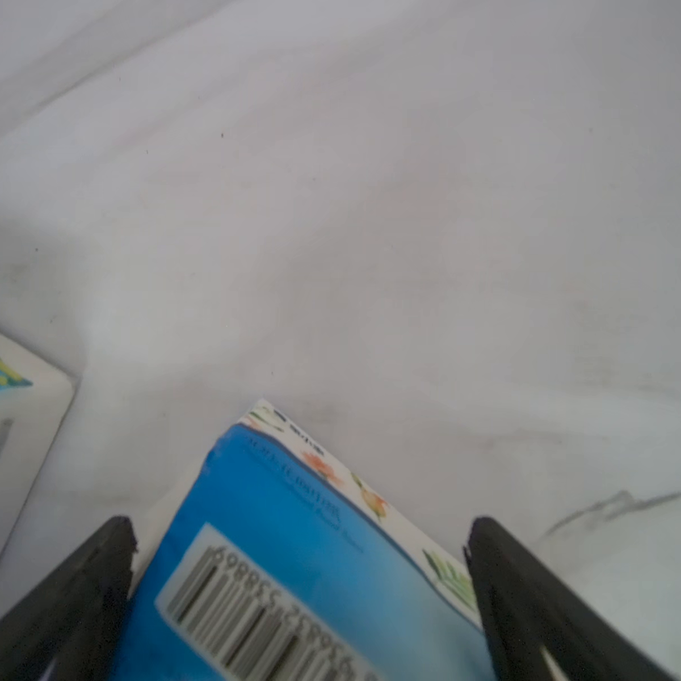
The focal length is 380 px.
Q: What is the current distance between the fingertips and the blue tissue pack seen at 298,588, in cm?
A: Roughly 1.6cm
